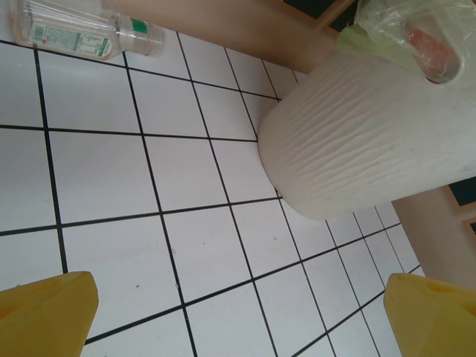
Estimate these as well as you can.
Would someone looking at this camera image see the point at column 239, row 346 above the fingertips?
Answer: no
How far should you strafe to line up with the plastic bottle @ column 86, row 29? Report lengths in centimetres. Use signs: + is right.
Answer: -16.5
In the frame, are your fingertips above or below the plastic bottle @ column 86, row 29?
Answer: below
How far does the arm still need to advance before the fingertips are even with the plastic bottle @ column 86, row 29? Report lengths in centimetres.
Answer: 28.4
